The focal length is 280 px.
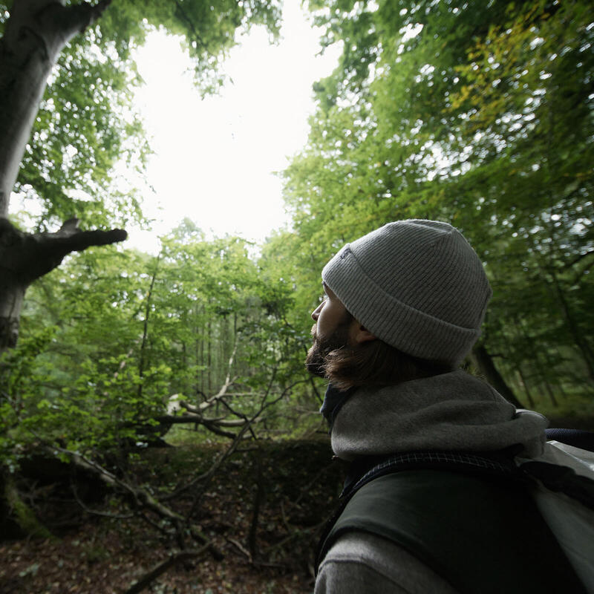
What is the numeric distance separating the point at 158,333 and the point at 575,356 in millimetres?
6730

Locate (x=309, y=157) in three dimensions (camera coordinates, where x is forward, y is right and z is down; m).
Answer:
(6.07, 0.28, -3.01)

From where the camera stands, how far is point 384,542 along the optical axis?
522 millimetres

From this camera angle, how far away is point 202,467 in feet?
18.4

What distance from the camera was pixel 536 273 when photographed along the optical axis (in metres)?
3.39

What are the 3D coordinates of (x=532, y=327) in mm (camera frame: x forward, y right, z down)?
(3633, 3051, 389)

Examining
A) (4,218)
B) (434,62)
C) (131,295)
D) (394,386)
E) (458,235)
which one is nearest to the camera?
(394,386)

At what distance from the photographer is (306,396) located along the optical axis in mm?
7906

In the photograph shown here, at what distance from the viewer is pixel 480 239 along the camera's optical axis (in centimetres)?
346

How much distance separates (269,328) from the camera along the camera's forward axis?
491cm

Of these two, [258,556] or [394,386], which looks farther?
[258,556]

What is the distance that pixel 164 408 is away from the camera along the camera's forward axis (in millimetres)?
3738

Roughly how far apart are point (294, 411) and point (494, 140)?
721 cm

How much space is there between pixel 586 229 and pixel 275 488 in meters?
5.88

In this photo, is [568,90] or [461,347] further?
[568,90]

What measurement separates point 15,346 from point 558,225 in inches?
217

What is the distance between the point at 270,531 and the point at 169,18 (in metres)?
8.71

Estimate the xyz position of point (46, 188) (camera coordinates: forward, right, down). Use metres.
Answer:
(4.75, -4.24, -1.83)

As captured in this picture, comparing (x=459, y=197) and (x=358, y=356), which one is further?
(x=459, y=197)

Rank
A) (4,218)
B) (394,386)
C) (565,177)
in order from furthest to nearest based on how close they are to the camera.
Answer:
1. (565,177)
2. (4,218)
3. (394,386)

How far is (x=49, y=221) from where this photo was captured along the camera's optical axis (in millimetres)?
5184

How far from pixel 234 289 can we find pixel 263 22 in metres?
5.18

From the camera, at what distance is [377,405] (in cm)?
89
